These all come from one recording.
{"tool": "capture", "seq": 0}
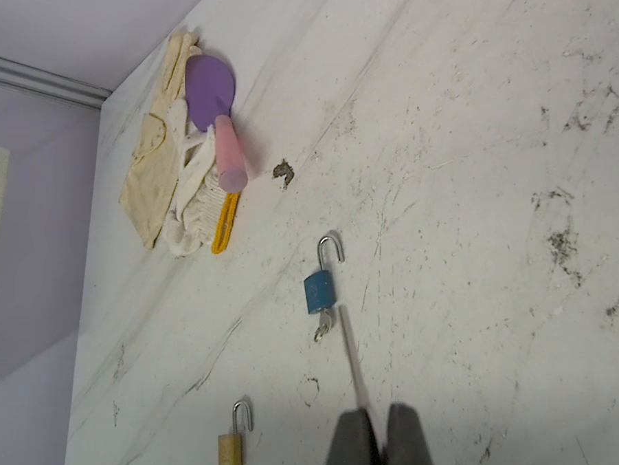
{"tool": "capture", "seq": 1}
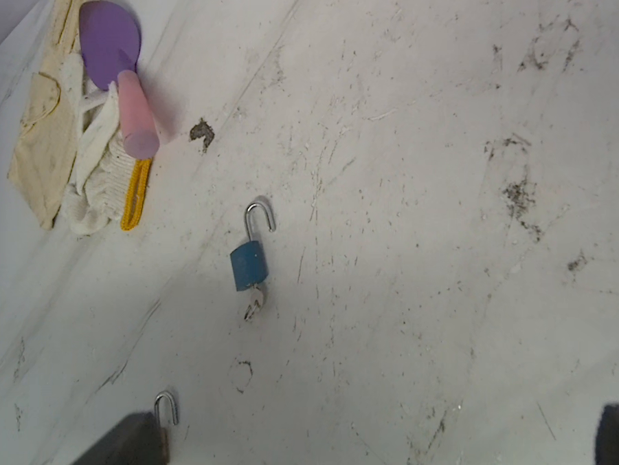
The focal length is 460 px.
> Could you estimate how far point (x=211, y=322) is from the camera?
Roughly 14.0 inches
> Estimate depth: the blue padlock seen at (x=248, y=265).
Roughly 12.4 inches
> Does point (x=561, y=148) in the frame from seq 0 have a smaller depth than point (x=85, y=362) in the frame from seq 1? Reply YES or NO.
YES
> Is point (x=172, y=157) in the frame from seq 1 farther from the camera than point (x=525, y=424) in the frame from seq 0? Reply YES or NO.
YES
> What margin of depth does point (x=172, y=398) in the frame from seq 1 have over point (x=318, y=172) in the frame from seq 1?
Roughly 3.7 inches
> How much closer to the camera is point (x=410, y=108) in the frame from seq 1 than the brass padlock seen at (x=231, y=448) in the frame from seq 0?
6.9 inches
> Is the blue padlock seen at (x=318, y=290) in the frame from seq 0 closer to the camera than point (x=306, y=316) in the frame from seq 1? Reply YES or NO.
NO
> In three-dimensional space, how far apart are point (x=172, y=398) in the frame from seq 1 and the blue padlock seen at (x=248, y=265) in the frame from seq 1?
Roughly 5.2 inches
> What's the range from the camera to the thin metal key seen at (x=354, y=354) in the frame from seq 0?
Roughly 13.1 inches
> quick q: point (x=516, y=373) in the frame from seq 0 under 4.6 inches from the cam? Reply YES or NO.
NO
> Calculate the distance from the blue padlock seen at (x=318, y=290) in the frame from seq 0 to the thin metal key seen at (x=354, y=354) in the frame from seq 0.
Roughly 2.0 inches
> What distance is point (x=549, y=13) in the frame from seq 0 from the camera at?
Roughly 9.3 inches
